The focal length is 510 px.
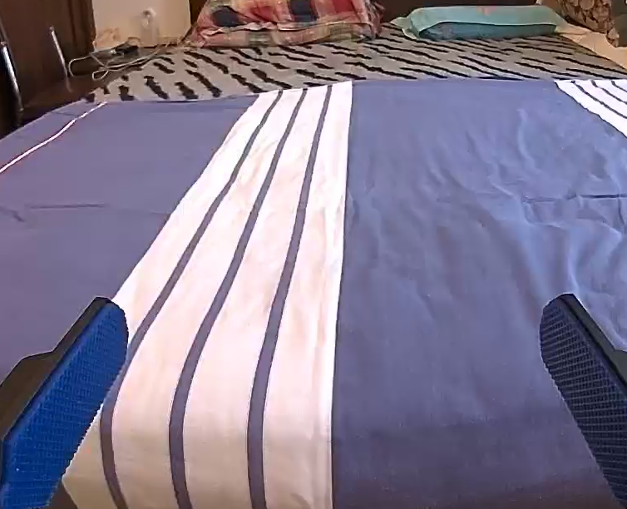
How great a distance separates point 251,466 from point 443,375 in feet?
0.450

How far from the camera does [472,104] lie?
865 millimetres

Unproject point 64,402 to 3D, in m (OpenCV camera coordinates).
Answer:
(-0.047, 0.030, 0.087)

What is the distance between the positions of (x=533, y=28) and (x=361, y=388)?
161.3 cm

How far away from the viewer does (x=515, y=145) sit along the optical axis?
67.9cm

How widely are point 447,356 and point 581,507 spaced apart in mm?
144

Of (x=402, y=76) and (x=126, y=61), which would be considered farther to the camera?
(x=126, y=61)

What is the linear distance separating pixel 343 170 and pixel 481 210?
20.0cm

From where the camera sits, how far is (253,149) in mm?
745

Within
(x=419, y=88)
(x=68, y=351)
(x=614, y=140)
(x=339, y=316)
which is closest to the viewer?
(x=68, y=351)

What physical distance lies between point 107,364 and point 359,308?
0.298m

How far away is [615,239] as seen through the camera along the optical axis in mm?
440

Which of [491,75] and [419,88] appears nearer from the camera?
[419,88]

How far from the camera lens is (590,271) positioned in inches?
15.67

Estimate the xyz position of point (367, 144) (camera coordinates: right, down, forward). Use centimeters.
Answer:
(7.7, -15.8, 72.1)

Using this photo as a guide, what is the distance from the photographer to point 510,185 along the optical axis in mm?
575

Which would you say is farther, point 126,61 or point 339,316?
point 126,61

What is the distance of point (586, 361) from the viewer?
0.091 m

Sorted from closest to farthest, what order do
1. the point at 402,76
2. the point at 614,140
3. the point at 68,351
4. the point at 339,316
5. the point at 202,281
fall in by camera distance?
1. the point at 68,351
2. the point at 339,316
3. the point at 202,281
4. the point at 614,140
5. the point at 402,76

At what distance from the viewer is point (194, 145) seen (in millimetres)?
786

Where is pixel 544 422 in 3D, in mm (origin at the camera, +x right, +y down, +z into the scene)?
(143, 112, 290)

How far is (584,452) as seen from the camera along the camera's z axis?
0.276 m

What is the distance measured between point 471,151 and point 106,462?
0.576 meters
